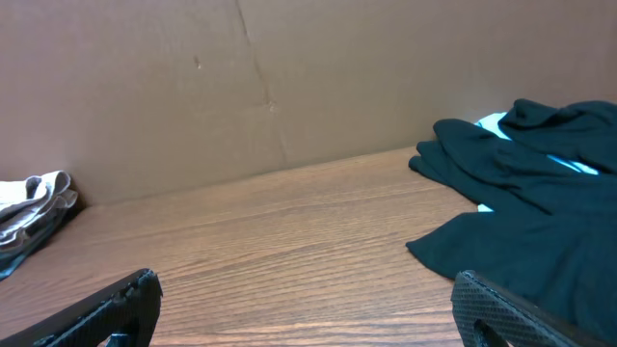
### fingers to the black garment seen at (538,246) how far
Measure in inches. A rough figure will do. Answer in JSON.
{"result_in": 12}

